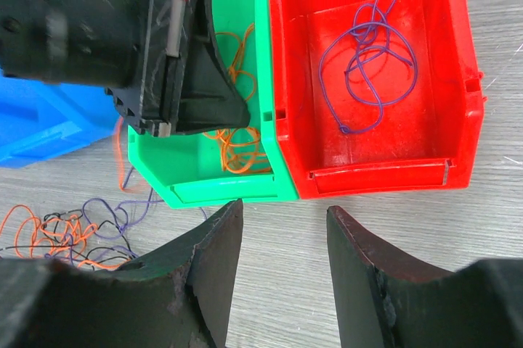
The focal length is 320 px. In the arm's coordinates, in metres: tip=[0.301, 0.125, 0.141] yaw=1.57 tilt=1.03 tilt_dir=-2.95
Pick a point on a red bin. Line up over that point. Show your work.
Red bin: at (342, 172)
Going straight down, the gripper lands at: (333, 211)
Offset right in the image: about 0.016 m
Offset up in the image: about 0.027 m
Image right, in the arm's axes = (cos(yaw), sin(yaw)) = (cos(1.57), sin(1.57)) = (0.001, 1.000)
Image up, in the arm's axes = (-sin(yaw), cos(yaw)) = (-1.000, 0.001)
Move = offset right * image right + offset up * image up = 0.016 * (0.001, 1.000) + 0.027 * (-1.000, 0.001) = (-0.027, 0.016) m
Target = tip + move = (0.301, 0.125) + (-0.027, 0.016) = (0.274, 0.141) m
Length of the move = sqrt((-0.027)^2 + 0.016^2) = 0.031 m
Lined up already (within 0.02 m)? 0.031 >= 0.02, so no
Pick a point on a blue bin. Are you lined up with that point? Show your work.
Blue bin: at (42, 119)
Going straight down, the gripper lands at: (333, 211)
Offset right in the image: about -0.352 m
Offset up in the image: about 0.111 m
Image right, in the arm's axes = (cos(yaw), sin(yaw)) = (cos(1.57), sin(1.57)) = (0.001, 1.000)
Image up, in the arm's axes = (-sin(yaw), cos(yaw)) = (-1.000, 0.001)
Move = offset right * image right + offset up * image up = -0.352 * (0.001, 1.000) + 0.111 * (-1.000, 0.001) = (-0.111, -0.352) m
Target = tip + move = (0.301, 0.125) + (-0.111, -0.352) = (0.190, -0.227) m
Length of the move = sqrt((-0.111)^2 + (-0.352)^2) = 0.369 m
Lined up (within 0.02 m)? 0.369 >= 0.02, so no
